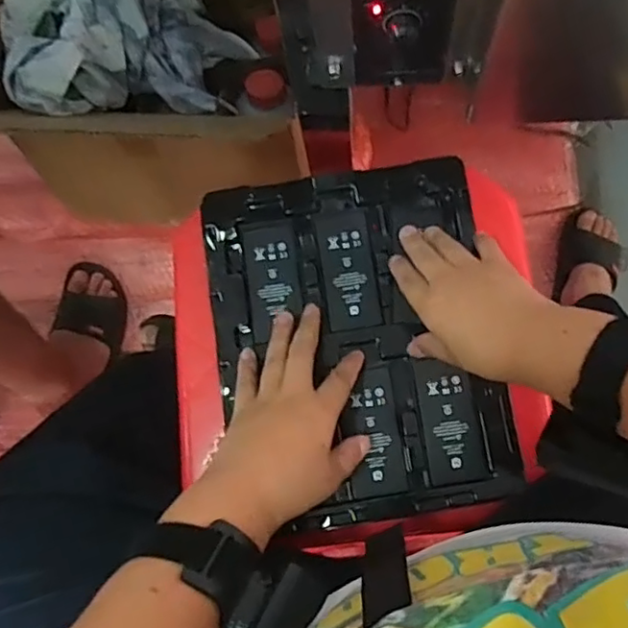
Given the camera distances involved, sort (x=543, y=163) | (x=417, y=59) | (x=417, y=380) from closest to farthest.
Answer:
(x=417, y=59) → (x=417, y=380) → (x=543, y=163)

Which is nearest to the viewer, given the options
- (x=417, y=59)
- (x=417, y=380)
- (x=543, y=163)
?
(x=417, y=59)

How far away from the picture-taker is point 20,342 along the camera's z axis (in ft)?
2.772

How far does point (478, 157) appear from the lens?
1011 mm

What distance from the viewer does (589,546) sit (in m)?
0.311

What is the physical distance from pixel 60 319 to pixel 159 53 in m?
0.465

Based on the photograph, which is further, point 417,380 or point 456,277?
point 417,380

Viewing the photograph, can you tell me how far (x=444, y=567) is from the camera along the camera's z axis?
32.7cm

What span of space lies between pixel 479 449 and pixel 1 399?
875 mm

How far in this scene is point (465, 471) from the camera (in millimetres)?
460

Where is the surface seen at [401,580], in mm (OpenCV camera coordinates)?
(44, 132, 300)

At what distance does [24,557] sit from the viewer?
0.432m

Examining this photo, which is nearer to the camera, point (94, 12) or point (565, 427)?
point (565, 427)

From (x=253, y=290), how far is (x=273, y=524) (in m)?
0.207

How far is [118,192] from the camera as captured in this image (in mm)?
915

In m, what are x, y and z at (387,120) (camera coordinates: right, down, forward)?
(0.122, -0.314, 1.004)

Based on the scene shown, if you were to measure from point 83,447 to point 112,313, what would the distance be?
557 millimetres

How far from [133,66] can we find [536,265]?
26.11 inches

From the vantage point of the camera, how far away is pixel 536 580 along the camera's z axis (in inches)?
9.26

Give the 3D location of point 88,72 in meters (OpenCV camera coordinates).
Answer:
(-0.256, -0.277, 0.742)

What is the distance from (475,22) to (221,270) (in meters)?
0.264

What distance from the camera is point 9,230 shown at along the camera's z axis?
105.3 centimetres

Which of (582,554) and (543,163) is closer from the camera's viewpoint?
(582,554)
